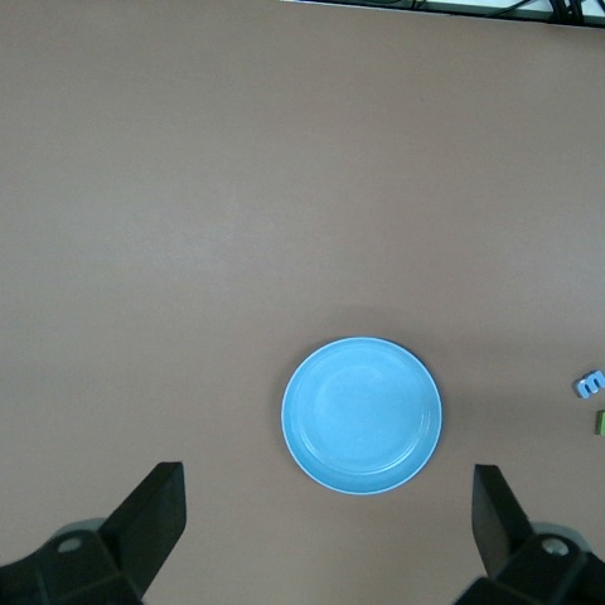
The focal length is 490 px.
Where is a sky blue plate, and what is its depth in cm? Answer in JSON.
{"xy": [362, 406], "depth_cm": 62.7}
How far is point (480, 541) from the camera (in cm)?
14.0
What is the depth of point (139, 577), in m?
0.123
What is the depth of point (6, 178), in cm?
61.7
